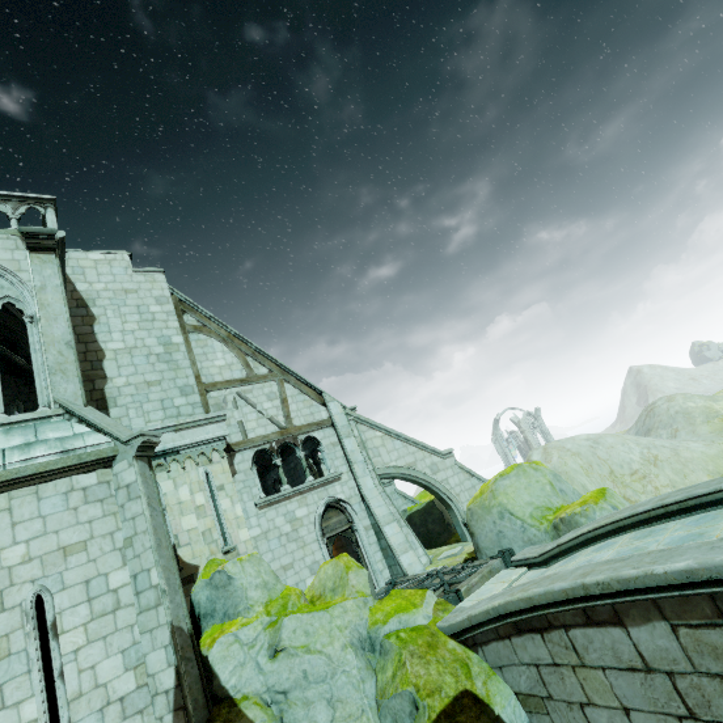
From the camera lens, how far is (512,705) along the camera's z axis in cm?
683

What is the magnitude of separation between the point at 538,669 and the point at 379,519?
30.0 ft

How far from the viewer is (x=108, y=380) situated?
42.0 feet

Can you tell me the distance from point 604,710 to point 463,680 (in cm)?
211

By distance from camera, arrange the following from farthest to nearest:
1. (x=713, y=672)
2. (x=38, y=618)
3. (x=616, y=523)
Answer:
(x=38, y=618), (x=616, y=523), (x=713, y=672)

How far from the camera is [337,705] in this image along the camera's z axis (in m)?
7.52

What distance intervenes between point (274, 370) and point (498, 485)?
9211mm

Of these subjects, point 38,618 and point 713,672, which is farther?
point 38,618

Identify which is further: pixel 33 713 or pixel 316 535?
pixel 316 535

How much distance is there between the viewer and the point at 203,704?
754 centimetres

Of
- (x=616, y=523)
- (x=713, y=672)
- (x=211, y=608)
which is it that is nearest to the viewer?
(x=713, y=672)

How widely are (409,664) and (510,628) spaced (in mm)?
1883

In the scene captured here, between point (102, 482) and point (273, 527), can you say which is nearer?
point (102, 482)

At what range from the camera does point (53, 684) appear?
1250 centimetres

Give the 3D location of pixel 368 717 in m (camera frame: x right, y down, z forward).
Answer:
(0.12, 6.11, 7.29)

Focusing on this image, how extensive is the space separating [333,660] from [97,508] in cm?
533

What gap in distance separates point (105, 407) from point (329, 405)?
7823 millimetres

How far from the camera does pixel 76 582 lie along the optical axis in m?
7.50

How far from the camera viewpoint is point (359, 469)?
16.3 m

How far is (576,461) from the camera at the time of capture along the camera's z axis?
42031mm

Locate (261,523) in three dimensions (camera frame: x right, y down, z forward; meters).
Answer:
(-3.28, 5.28, 13.70)

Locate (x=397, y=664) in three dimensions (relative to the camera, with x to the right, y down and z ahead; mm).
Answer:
(628, 5362, 7488)

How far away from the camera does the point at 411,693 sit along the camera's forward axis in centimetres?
694
